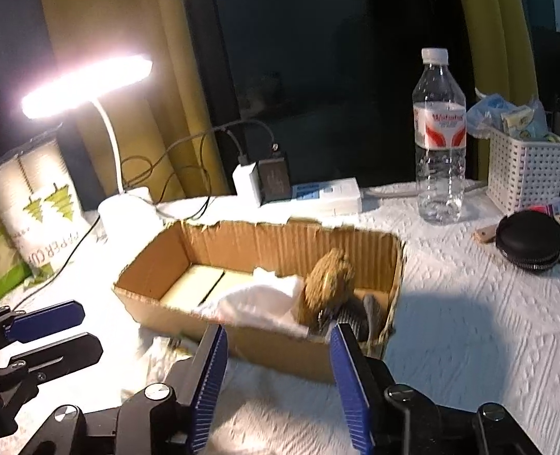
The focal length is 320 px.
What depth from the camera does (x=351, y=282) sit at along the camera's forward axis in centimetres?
23.1

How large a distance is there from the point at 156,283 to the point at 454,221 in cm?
38.7

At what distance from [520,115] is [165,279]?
1.631 feet

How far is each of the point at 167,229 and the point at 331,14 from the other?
28.64 inches

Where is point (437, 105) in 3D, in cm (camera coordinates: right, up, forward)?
(18.0, 14.4, 31.7)

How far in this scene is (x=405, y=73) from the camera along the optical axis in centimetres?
78.6

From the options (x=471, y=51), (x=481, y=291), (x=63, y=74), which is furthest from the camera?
(x=471, y=51)

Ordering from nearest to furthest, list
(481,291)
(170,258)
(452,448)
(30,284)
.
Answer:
1. (452,448)
2. (481,291)
3. (170,258)
4. (30,284)

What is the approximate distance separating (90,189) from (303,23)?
677mm

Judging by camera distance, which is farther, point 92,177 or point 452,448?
point 92,177

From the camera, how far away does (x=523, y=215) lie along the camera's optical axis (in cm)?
28.9

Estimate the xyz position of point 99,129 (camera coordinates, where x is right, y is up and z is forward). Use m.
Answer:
(-0.366, 0.205, 0.552)

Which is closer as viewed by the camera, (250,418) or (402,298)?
(250,418)

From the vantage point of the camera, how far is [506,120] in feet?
1.044

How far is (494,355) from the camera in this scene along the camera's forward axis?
208 millimetres

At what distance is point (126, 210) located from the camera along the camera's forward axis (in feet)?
1.515

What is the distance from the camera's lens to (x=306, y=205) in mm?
454

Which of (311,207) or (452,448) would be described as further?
(311,207)

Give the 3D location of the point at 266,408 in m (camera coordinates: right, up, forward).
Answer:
(-0.011, -0.140, 0.218)

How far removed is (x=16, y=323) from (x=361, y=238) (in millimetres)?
289

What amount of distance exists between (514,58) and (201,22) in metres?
0.892

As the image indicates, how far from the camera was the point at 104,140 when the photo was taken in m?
0.566

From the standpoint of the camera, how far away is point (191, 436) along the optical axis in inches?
2.56
